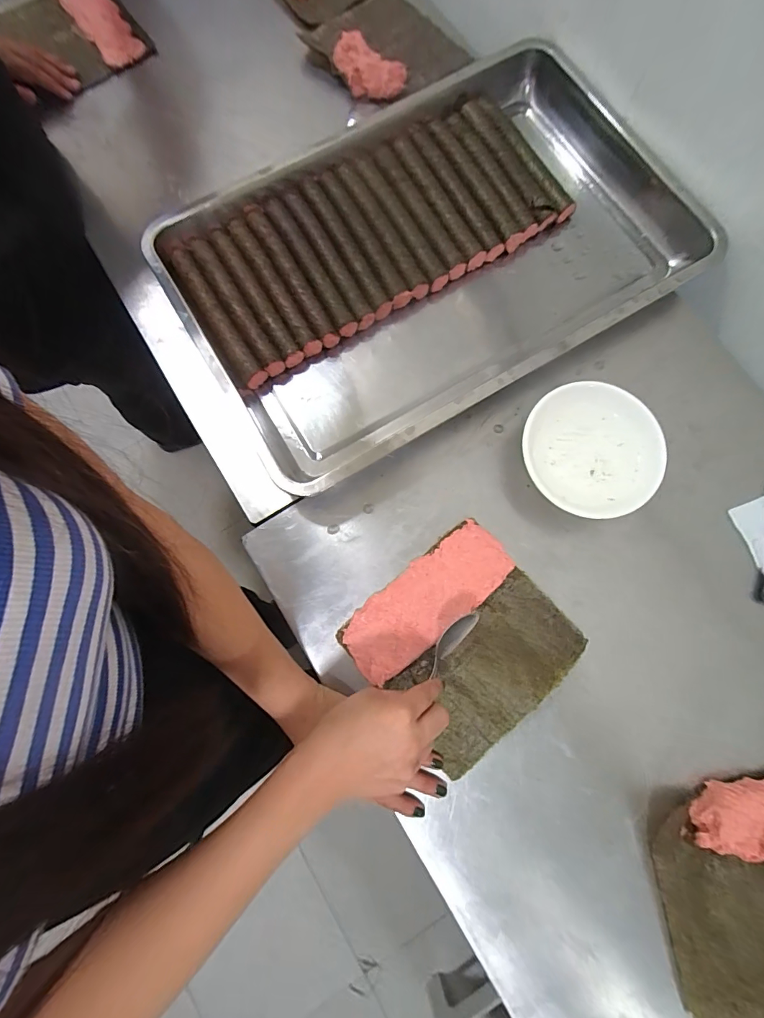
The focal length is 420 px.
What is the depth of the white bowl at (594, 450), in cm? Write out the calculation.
Endpoints: (521, 450), (666, 450)
True size ≈ 15.7 cm
Size in the image = 666 - 521 = 145 px
Distance = focal length × true size / size in the image = 420 × 15.7 / 145 = 45.5 cm
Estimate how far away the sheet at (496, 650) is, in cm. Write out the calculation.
Endpoints: (364, 679), (504, 550)
True size ≈ 19.7 cm
Size in the image = √((504 - 364)² + (679 - 550)²) = 190 px
Distance = focal length × true size / size in the image = 420 × 19.7 / 190 = 43.5 cm
